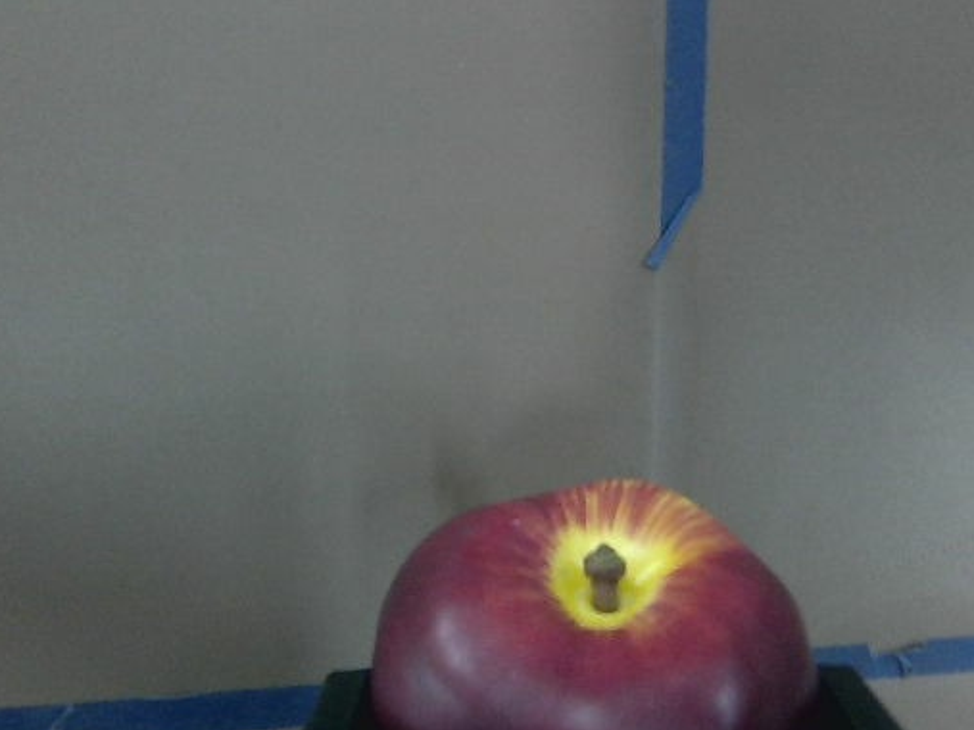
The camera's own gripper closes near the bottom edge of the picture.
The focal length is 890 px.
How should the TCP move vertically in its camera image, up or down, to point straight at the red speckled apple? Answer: up
